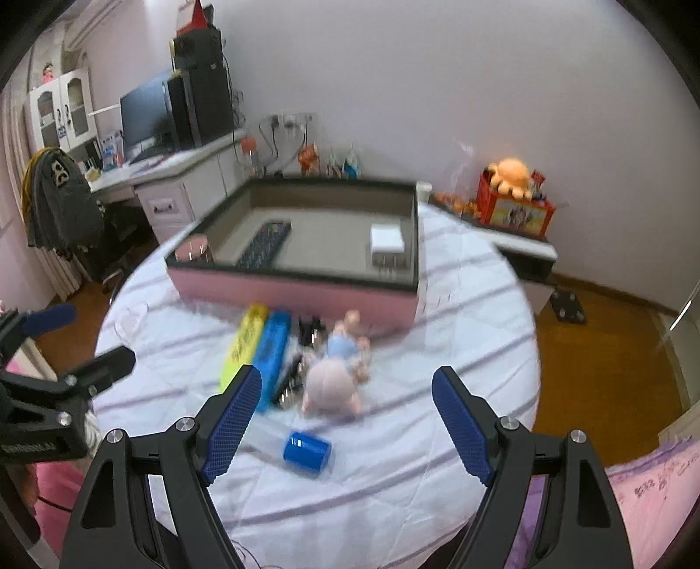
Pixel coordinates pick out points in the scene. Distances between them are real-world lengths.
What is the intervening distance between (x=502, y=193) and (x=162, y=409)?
1150 millimetres

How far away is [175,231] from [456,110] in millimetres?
1289

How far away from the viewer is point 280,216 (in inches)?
15.96

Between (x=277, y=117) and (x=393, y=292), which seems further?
(x=277, y=117)

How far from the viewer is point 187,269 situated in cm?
25.9

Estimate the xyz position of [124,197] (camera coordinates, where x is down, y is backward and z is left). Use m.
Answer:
(-0.458, -0.842, 0.988)

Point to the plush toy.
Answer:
(332, 381)

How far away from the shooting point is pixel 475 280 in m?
0.30

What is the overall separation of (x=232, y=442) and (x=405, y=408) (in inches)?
5.87

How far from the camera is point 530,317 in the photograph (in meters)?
0.26

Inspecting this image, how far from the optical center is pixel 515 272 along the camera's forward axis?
3.143 ft

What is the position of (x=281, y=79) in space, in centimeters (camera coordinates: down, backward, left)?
(-99.7, -89.5, 28.6)

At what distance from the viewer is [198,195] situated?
2.939 ft

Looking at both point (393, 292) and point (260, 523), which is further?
point (393, 292)

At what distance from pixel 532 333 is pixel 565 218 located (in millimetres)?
1311

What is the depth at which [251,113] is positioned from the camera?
1.03 metres

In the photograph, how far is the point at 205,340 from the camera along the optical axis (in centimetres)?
24.6

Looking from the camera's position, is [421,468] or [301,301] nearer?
[421,468]
